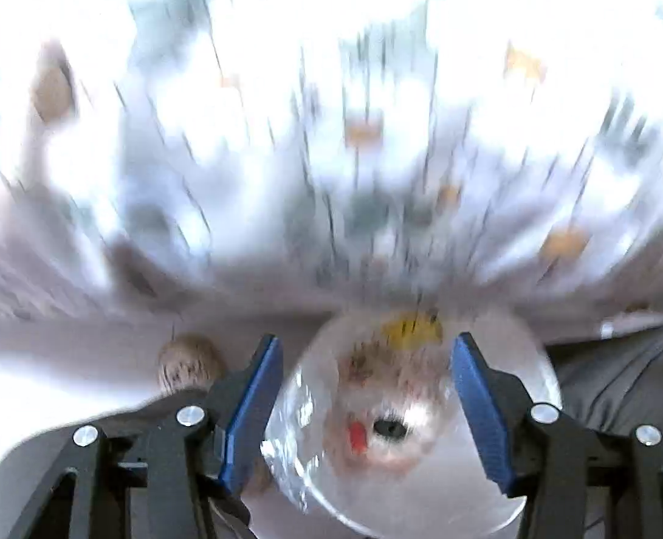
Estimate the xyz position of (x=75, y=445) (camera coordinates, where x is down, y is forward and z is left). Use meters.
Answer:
(0.040, 0.063, 0.059)

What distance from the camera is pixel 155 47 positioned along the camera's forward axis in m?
0.098

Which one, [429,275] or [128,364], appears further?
[128,364]

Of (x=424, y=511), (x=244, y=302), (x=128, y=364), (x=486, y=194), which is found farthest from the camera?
(x=128, y=364)

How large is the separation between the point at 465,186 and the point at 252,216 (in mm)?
74

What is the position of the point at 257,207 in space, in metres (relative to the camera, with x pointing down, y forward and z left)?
(-0.021, 0.125, 0.025)

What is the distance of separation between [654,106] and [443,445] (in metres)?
0.466

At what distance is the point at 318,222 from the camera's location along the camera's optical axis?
5.08 inches

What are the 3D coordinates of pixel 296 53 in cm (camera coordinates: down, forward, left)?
(-6.6, 10.1, 1.2)

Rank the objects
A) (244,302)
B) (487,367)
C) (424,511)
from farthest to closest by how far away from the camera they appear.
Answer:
1. (424,511)
2. (244,302)
3. (487,367)

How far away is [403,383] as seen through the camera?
1.682 feet

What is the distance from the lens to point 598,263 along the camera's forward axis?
138 mm

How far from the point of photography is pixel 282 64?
102 millimetres

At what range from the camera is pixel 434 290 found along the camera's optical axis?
0.543 feet

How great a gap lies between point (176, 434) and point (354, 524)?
249mm

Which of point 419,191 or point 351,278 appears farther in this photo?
point 351,278

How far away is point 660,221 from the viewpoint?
0.395 ft

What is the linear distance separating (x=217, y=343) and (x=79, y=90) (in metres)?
0.528

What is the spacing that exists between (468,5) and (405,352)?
43.6 centimetres

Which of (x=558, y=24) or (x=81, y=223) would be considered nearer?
(x=558, y=24)

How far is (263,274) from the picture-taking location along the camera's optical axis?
15.0 centimetres

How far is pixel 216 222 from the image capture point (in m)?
0.128

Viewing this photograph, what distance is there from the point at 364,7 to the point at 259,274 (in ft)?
0.351
